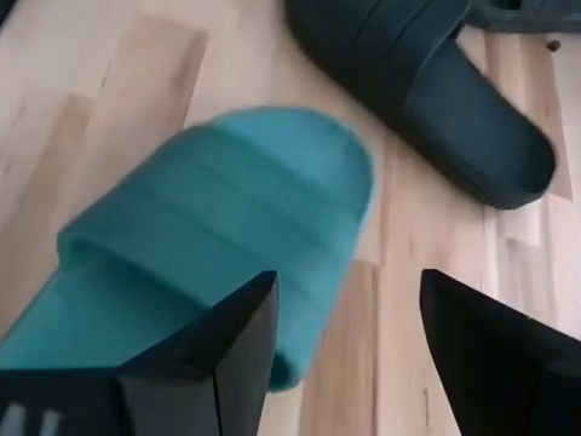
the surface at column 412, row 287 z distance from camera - 23.8 centimetres.
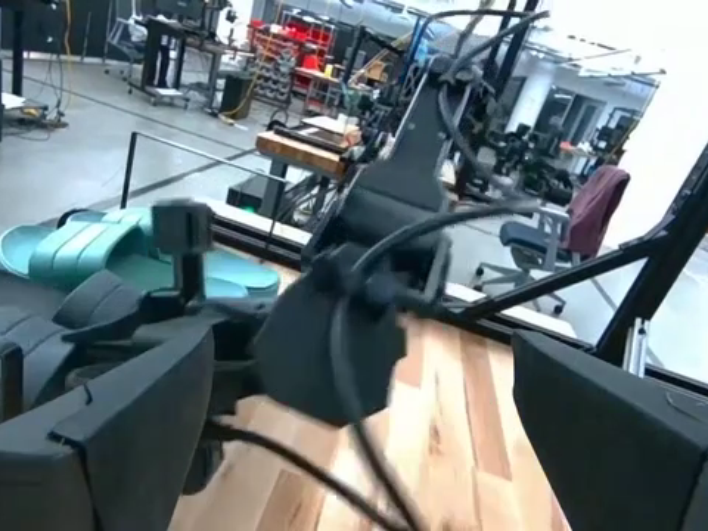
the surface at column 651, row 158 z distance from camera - 415.1 centimetres.
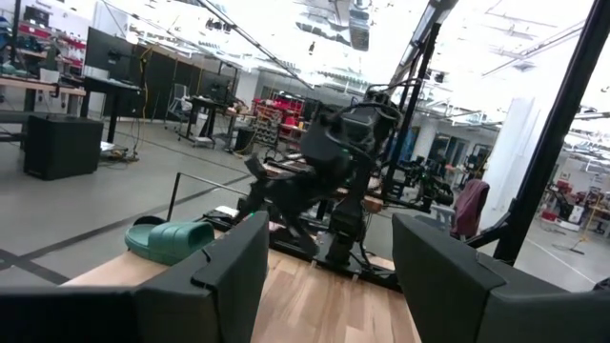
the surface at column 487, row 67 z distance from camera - 453.2 centimetres.
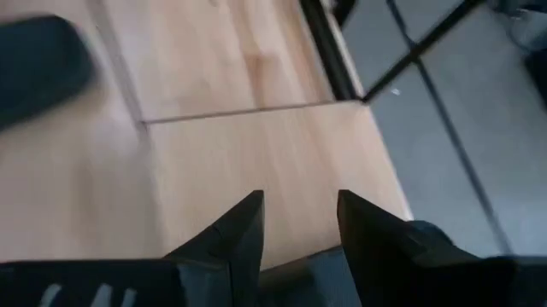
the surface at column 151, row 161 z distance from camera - 24.3 centimetres.
